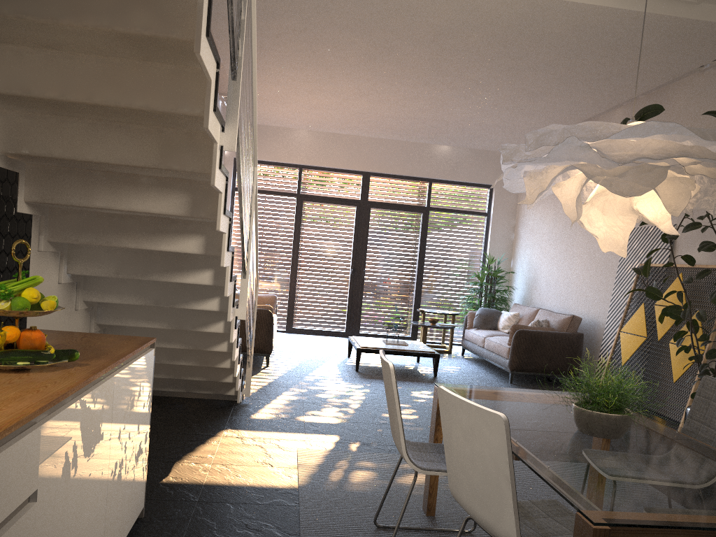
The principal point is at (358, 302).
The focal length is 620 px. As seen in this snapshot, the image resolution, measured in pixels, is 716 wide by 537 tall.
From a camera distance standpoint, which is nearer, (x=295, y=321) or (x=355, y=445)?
(x=355, y=445)

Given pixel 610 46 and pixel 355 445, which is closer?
pixel 355 445

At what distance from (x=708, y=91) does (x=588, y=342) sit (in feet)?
10.8

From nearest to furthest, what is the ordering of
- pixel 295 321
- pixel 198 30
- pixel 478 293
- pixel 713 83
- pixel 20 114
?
pixel 198 30 < pixel 20 114 < pixel 713 83 < pixel 478 293 < pixel 295 321

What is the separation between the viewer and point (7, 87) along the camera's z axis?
2.17m

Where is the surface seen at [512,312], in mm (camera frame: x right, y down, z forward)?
(2387, 148, 9541)

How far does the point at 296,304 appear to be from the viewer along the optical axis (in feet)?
35.6

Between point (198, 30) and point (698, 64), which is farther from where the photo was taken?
point (698, 64)

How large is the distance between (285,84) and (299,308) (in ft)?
14.1

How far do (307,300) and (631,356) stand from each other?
5.79 m

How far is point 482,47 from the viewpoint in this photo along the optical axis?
576 centimetres

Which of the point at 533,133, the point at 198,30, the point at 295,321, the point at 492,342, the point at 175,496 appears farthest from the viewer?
the point at 295,321

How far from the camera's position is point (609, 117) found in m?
7.95

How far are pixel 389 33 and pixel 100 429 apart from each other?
4.64 metres

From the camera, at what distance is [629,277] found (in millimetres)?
7060

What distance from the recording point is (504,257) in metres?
11.0

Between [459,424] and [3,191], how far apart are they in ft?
6.79

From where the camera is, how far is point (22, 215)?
277 cm

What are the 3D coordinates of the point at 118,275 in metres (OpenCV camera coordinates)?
(-1.31, -0.15, 3.39)

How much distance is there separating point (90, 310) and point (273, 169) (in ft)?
23.4

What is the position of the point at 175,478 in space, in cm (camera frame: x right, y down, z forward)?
(-105, 102, 357)

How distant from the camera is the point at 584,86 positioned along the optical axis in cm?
662

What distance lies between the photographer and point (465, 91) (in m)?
7.19
